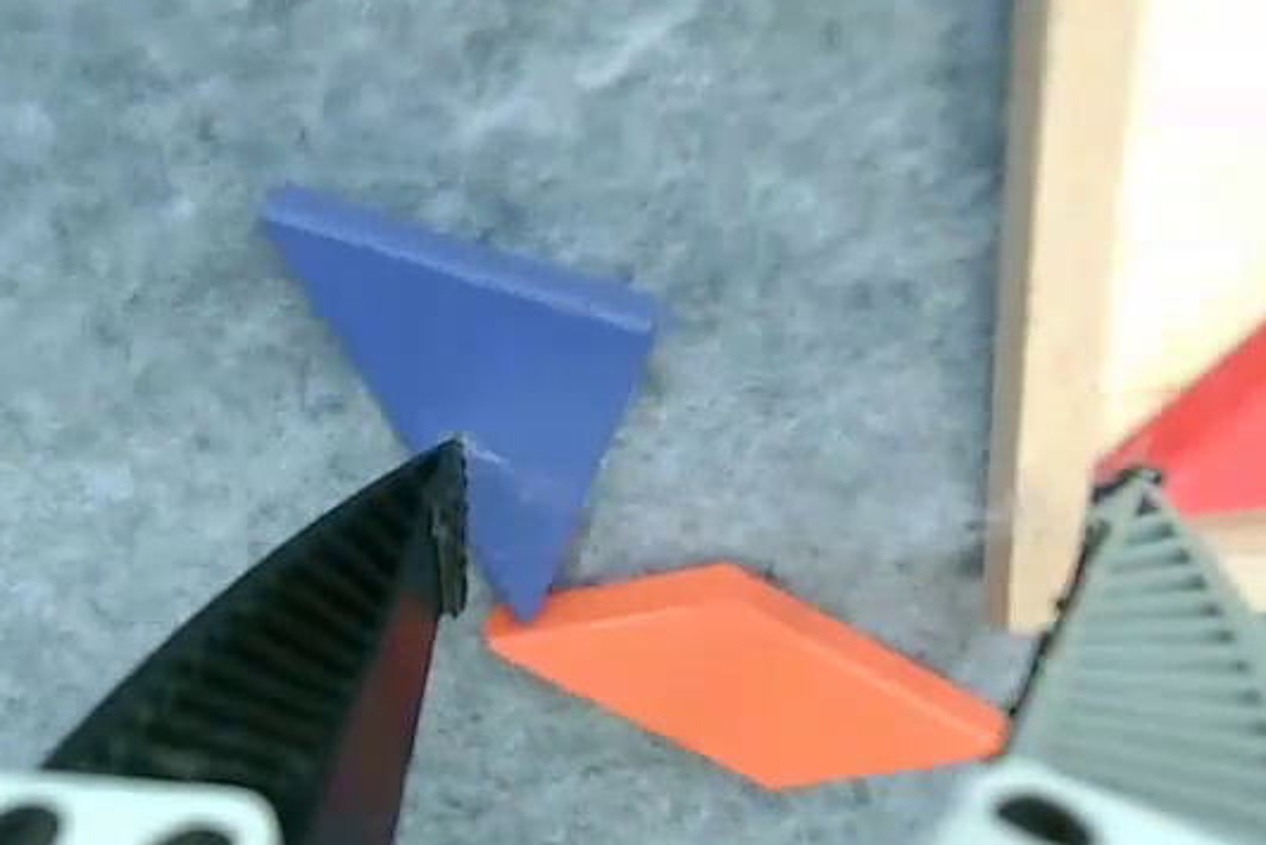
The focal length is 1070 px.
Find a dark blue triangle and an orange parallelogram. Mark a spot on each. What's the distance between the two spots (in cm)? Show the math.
Dark blue triangle: pixel (496, 351), depth ≈ 12.5 cm
Orange parallelogram: pixel (700, 655), depth ≈ 14.2 cm
Offset across the image ≈ 4.9 cm
Depth offset = 14.2 − 12.5 = 1.7 cm
Total distance = √(offset across the image² + depth offset²) = √(4.9² + 1.7²) = 5.2 cm
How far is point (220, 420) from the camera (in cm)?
14.1
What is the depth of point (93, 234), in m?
0.130
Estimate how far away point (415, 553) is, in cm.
11.2
